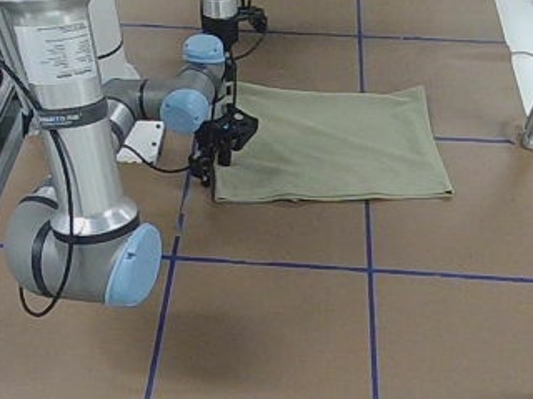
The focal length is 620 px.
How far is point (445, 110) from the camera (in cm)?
151.9
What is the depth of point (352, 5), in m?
1.785
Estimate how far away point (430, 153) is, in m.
1.410
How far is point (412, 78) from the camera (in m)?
1.587
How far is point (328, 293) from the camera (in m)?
1.201
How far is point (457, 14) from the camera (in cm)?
176.1
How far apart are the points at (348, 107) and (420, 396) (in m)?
0.762
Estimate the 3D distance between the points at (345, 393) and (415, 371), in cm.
13.7
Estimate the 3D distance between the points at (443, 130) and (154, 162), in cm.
68.9
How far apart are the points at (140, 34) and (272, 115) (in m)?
0.510
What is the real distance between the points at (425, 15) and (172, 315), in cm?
119.6
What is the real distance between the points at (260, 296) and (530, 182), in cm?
67.7
